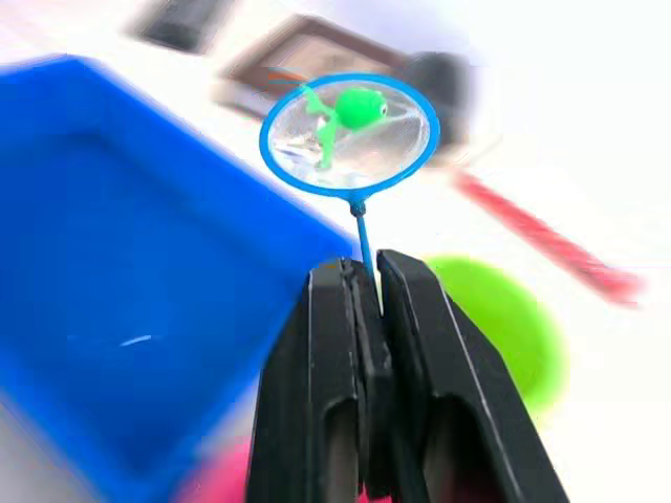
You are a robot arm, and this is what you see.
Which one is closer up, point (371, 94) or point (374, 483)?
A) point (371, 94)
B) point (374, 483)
B
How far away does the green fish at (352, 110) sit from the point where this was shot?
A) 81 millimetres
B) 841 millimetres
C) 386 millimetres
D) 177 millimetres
D
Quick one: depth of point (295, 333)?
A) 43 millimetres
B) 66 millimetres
B
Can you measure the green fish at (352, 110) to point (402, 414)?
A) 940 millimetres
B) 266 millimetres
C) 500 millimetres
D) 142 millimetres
D
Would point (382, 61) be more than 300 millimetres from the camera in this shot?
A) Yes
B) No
A
